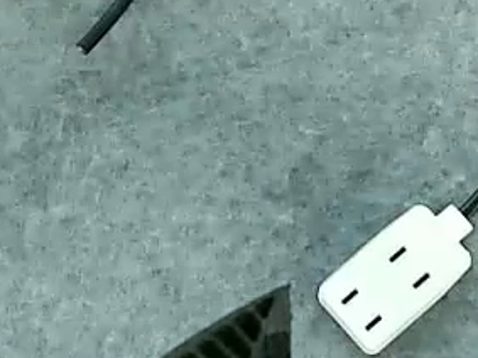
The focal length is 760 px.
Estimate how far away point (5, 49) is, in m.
0.287
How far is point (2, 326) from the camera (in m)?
0.290
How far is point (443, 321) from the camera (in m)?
0.273
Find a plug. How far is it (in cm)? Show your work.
Location: (411, 265)
Edge pixels: (342, 326), (463, 216)
Apparent size = √((463 − 342)² + (326 − 216)²) = 164 px
Actual size ≈ 5.6 cm
Distance = focal length × actual size / apparent size = 760 × 5.6 / 164 = 26.0 cm
